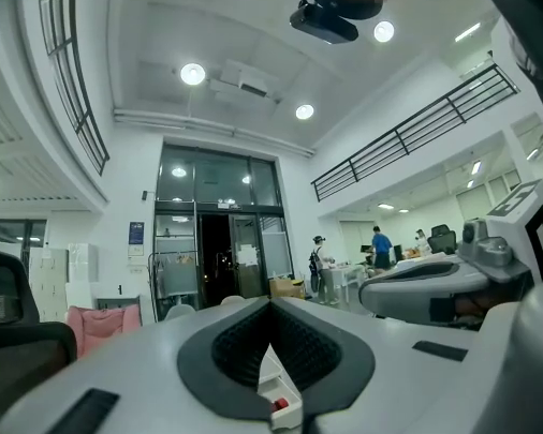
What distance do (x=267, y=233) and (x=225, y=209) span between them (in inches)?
56.54

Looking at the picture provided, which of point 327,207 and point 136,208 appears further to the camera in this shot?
point 327,207

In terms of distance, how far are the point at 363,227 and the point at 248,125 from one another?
687.4 cm

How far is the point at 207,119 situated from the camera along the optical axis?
175.79 inches

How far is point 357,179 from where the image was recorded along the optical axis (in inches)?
178.10

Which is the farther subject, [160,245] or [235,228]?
[235,228]

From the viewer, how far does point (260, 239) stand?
4623 mm

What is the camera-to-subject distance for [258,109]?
15.882 ft

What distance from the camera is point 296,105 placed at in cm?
483.3

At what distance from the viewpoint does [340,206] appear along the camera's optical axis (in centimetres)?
504.2

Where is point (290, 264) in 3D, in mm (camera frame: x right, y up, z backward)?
(593, -1487, -4952)

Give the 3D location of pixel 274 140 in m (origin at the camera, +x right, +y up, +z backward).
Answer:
(0.095, 2.590, -5.204)

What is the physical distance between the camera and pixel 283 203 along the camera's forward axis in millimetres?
5352

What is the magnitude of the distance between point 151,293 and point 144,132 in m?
4.007

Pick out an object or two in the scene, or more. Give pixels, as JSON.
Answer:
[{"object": "box", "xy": [279, 395]}]

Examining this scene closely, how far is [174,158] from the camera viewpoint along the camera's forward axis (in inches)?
156.81

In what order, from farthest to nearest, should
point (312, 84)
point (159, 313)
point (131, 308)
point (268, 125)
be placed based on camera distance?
point (268, 125) > point (312, 84) > point (159, 313) > point (131, 308)

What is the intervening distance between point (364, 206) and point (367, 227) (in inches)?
121.55
